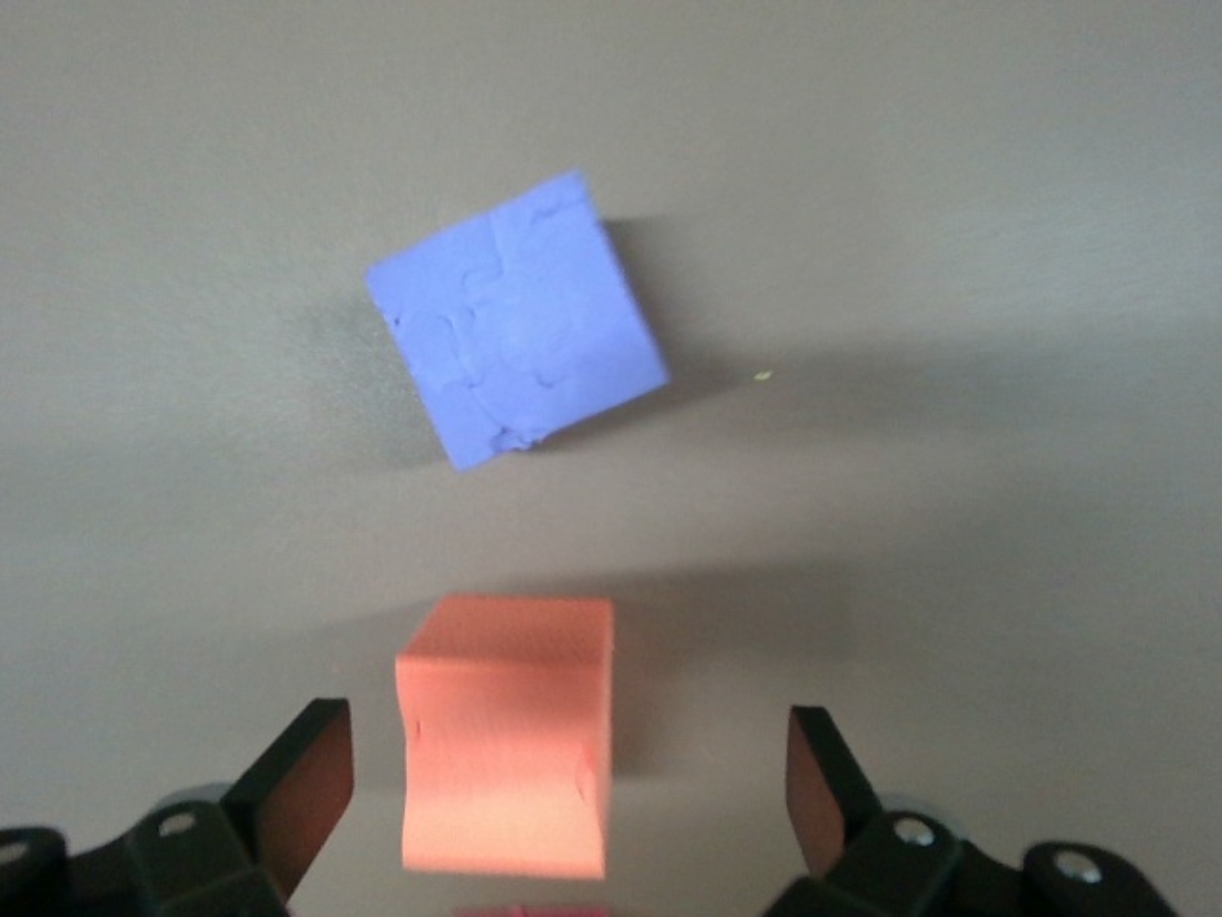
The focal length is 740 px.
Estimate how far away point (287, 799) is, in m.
0.122
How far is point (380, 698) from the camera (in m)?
0.266
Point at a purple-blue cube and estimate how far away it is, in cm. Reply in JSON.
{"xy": [518, 321], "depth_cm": 18.9}
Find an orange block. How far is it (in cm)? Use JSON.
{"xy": [506, 746], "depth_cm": 19.8}
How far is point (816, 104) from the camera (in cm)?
23.6
